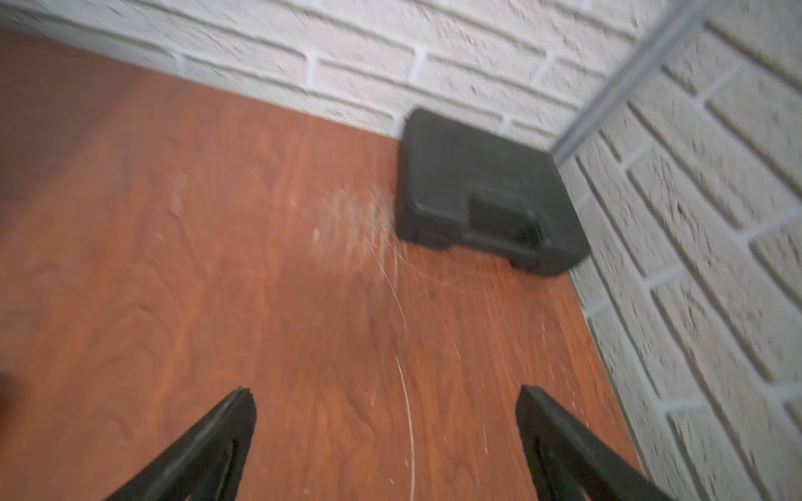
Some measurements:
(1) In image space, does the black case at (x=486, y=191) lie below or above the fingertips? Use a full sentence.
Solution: The black case at (x=486, y=191) appears above the fingertips in the picture.
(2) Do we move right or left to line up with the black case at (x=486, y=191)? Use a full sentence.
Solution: To reach the black case, the hand has to go right.
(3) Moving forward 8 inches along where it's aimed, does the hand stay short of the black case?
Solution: Yes.
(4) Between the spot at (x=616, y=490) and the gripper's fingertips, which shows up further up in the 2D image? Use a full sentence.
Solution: In the 2D image, the gripper's fingertips appear further up.
